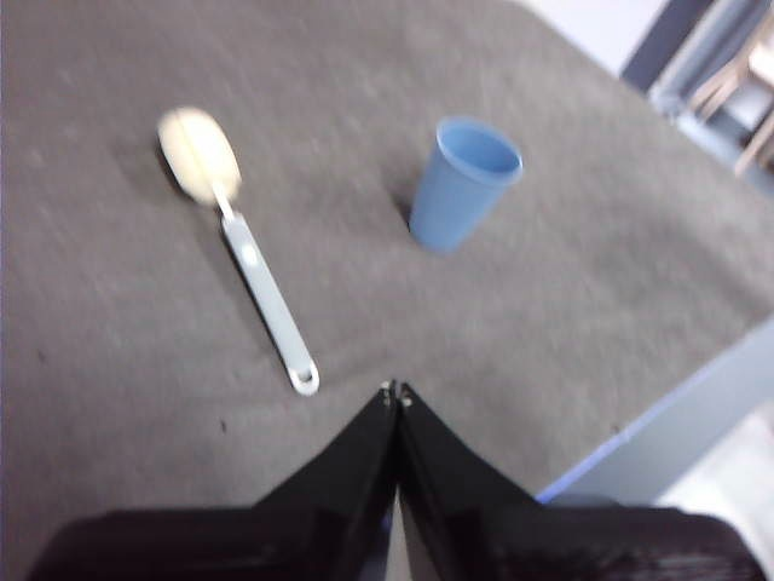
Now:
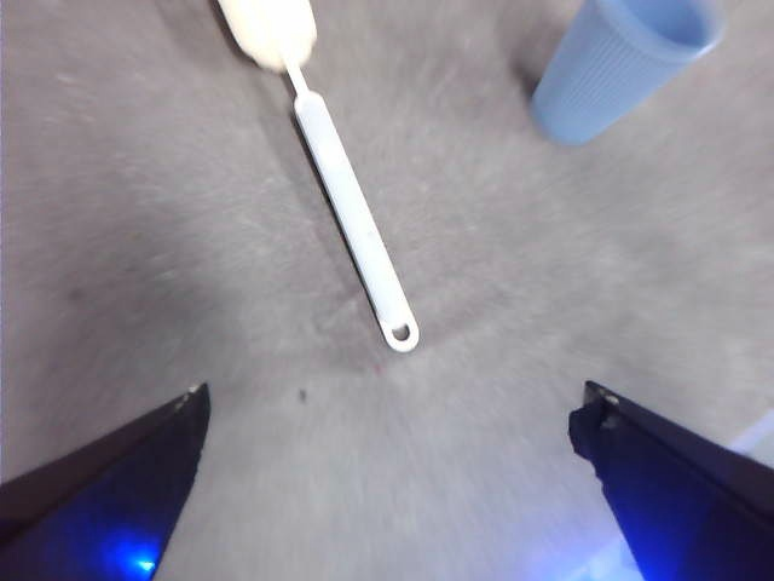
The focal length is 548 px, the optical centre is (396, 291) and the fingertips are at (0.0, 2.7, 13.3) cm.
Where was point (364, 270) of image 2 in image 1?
[276, 336]
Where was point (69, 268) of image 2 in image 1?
[40, 338]
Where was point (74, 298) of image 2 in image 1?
[42, 359]
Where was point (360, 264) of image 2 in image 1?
[273, 332]
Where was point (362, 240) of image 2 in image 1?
[275, 316]
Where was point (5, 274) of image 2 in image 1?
out of view
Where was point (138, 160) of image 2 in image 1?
[99, 264]
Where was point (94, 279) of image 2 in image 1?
[59, 345]
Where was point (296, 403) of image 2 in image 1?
[218, 432]
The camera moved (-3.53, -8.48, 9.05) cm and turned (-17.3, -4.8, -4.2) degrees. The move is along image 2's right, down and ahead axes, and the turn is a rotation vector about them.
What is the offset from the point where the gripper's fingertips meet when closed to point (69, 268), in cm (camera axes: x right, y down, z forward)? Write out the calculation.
Match in image 1: (40, 338)
Lens distortion: small
Corrected for the turn = (40, 338) rotated by (17.3, 4.8, 4.2) degrees = (98, 148)
Shift in y = 148 − 268 = -120 px
Pixels from centre = 148 − 291 = -143 px
Depth = (focal length × move down − pixels from centre × move ahead) / shift = (548 × (-8.48) − (-143) × 9.05) / (-120) = (-4647.04 − (-1294.15)) / (-120) = -3352.89 / (-120) = 27.9 cm
Right of the camera = (x − centre x) × depth / focal length = (69 − 396) × 27.9 / 548 = -16.6 cm
Down from the camera = (y − centre y) × depth / focal length = (268 − 291) × 27.9 / 548 = -1.2 cm
Offset = (right, down, depth) − fingertips = (-16.6, -1.2, 27.9) − (0.0, 2.7, 13.3) = (-16.6, -3.9, 14.6) cm
If I closed now, would that point be between the fingertips? no
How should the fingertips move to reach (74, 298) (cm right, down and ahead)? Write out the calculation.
Match in image 1: (42, 359)
Lens distortion: small
Corrected for the turn = (42, 359) rotated by (17.3, 4.8, 4.2) degrees = (101, 169)
Shift in y = 169 − 298 = -129 px
Pixels from centre = 169 − 291 = -122 px
Depth = (focal length × move down − pixels from centre × move ahead) / shift = (548 × (-8.48) − (-122) × 9.05) / (-129) = (-4647.04 − (-1104.1)) / (-129) = -3542.94 / (-129) = 27.5 cm
Right of the camera ≈ -16.0 cm
Down from the camera ≈ 0.4 cm
Offset = (right, down, depth) − fingertips = (-16.0, 0.4, 27.5) − (0.0, 2.7, 13.3) = (-16.0, -2.3, 14.2) cm
If I closed now, would that point be between the fingertips? no
